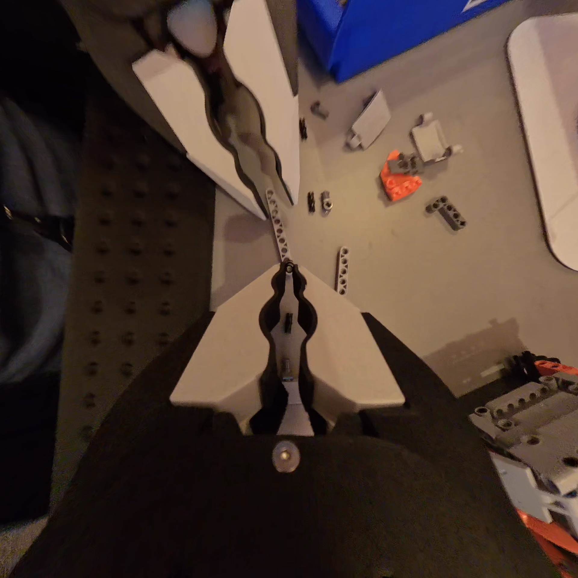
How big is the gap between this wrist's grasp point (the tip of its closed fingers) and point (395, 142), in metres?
0.15

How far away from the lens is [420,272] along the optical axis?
0.20 meters

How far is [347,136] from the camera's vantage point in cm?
20.7

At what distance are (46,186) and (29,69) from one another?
110 millimetres

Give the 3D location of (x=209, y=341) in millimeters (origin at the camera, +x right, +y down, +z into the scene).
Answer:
(-27, 18, 81)

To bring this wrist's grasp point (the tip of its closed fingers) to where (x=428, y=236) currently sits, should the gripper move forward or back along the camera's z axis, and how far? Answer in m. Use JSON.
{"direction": "forward", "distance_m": 0.048}

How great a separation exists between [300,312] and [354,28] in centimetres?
19.5

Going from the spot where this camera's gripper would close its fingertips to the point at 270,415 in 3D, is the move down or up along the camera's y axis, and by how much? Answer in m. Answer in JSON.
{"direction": "down", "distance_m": 0.110}

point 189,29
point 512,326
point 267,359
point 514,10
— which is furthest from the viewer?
point 514,10

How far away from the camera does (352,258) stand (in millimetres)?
199

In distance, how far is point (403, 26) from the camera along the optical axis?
0.18m

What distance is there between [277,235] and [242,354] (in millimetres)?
134

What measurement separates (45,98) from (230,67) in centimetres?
24.6

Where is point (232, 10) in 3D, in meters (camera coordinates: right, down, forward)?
(-0.025, -0.122, 0.106)

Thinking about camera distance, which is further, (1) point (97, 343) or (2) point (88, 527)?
(1) point (97, 343)

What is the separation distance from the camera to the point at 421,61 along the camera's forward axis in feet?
0.70

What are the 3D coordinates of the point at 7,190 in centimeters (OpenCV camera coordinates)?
(-19.9, -6.9, 17.1)

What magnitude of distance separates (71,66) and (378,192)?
0.29m

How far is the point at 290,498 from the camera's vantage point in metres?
0.04

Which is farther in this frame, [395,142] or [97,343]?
[395,142]

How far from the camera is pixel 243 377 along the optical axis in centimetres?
6.9

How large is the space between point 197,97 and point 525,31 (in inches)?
11.75

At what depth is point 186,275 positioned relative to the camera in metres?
0.18

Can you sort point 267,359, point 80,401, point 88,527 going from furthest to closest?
point 80,401 → point 267,359 → point 88,527

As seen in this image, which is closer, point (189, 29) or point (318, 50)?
point (189, 29)

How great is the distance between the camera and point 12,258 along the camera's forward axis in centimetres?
17.2

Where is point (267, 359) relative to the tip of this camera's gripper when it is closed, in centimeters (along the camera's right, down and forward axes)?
(-0.7, 3.7, -7.8)
